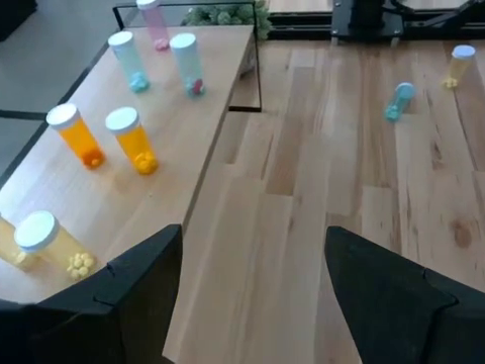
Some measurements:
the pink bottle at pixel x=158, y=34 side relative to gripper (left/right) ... left
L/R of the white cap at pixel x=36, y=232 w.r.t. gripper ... left
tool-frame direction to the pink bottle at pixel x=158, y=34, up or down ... up
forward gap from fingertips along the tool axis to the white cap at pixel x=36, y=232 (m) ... 0.08
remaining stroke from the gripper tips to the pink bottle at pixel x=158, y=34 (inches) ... 14
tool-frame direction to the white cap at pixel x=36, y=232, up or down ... down
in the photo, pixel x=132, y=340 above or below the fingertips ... below
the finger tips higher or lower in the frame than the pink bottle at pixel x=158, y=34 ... lower
